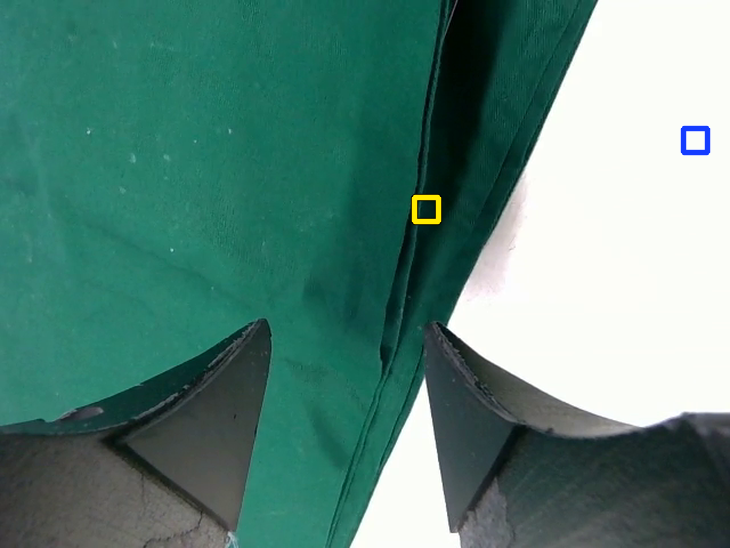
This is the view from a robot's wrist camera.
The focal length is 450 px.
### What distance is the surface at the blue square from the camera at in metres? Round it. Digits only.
0.13

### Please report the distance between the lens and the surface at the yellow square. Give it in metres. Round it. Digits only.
0.16

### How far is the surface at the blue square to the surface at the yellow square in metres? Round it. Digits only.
0.08

